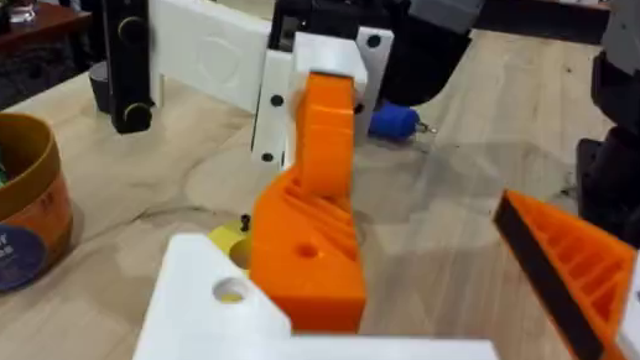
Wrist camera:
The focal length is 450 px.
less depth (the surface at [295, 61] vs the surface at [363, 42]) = The surface at [295, 61]
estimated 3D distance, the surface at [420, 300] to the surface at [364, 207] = 4.7 inches
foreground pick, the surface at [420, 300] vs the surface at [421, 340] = The surface at [421, 340]
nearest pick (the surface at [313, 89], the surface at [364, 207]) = The surface at [313, 89]
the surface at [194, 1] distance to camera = 11.0 inches
